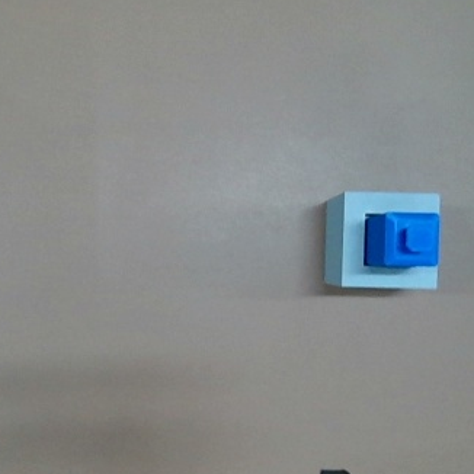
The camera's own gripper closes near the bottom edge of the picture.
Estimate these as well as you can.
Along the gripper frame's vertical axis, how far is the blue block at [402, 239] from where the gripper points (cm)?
up: 4.3 centimetres

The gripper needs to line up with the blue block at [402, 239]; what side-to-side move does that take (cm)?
right: 18.2 centimetres

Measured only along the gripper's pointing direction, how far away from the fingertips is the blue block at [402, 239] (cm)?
32.3 centimetres

